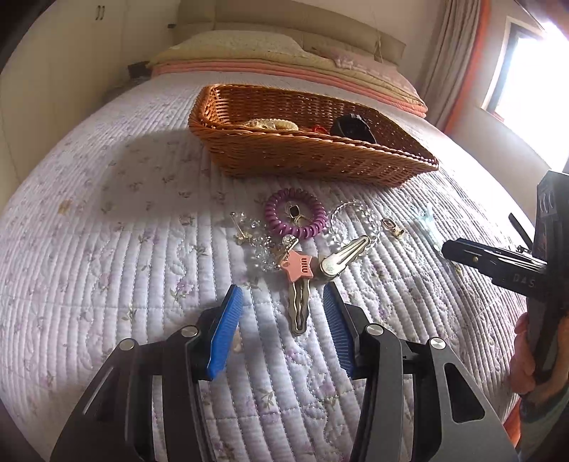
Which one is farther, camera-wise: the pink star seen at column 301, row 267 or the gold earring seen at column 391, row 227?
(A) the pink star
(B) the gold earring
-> B
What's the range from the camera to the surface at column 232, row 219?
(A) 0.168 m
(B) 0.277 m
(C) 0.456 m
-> A
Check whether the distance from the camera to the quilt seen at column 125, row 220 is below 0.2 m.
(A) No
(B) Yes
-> B
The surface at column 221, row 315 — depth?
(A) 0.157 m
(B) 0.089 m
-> B
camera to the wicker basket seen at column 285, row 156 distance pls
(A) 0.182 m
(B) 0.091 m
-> A
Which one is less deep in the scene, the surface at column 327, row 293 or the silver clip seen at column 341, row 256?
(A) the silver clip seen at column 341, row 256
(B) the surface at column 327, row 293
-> B
